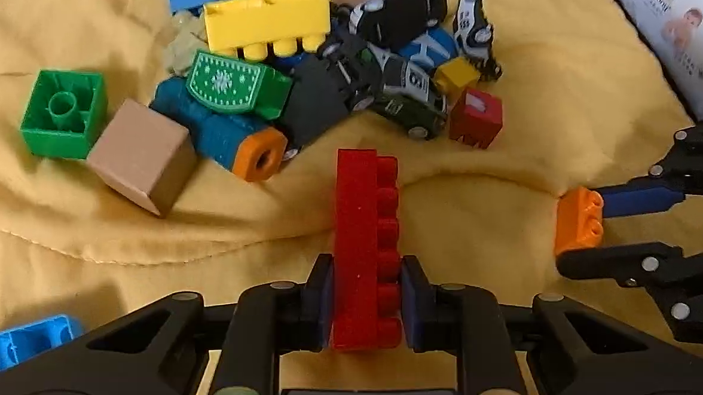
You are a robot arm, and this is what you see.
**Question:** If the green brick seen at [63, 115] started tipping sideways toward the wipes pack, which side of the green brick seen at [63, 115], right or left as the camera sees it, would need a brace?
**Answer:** right

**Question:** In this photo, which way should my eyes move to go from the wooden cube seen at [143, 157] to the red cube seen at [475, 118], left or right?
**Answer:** right

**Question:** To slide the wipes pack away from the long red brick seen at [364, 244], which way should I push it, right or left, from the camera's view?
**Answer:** right

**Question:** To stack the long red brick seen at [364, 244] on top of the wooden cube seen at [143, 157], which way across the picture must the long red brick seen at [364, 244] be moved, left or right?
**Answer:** left

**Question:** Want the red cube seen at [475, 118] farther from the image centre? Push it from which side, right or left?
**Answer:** left

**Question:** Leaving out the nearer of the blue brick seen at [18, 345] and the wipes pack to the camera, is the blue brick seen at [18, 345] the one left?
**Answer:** no

